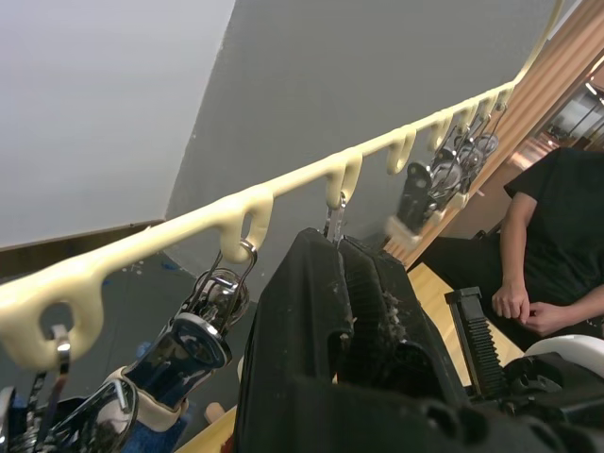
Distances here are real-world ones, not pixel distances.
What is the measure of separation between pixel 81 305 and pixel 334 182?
0.224ft

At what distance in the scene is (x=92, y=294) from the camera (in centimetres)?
7.1

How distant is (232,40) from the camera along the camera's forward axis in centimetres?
89.6

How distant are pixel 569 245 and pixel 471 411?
4.056ft

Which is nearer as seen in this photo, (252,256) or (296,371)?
(296,371)

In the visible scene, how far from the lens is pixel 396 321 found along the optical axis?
0.223 ft

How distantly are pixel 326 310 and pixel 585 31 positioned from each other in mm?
799

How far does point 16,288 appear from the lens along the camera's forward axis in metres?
0.067

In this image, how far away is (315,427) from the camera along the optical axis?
4.8 cm

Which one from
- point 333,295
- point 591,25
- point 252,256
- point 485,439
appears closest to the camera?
point 485,439

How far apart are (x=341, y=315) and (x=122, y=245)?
0.156ft

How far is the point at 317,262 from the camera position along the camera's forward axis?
0.249 feet

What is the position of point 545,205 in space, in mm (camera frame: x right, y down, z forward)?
(703, -59, 1057)

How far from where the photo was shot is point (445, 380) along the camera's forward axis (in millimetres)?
63

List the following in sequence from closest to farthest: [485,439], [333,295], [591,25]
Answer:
1. [485,439]
2. [333,295]
3. [591,25]

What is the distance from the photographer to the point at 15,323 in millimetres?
66

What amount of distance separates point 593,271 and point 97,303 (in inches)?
51.23

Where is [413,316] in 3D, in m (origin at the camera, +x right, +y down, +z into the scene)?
(0.021, 0.017, 0.070)

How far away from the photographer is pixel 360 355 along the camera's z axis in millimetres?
69

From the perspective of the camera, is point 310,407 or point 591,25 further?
point 591,25

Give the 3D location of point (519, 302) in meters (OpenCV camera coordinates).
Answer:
(0.616, 0.217, 1.035)

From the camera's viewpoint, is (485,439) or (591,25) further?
(591,25)
